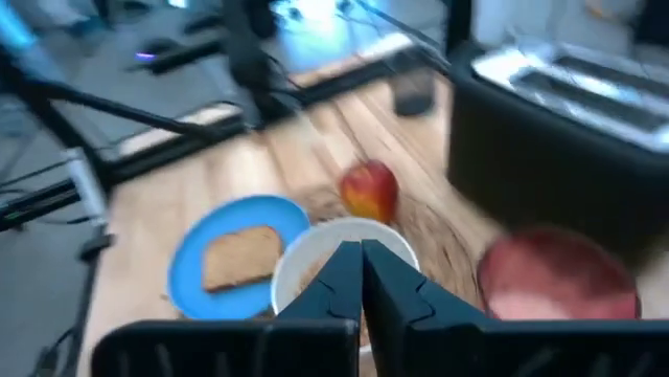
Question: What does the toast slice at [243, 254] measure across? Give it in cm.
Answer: About 10.5 cm across.

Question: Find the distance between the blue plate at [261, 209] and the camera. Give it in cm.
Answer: 50.7 cm from the camera.

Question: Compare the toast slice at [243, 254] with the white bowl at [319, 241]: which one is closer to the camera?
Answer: The white bowl is nearer the lens.

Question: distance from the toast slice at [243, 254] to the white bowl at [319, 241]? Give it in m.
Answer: Around 0.128 m.

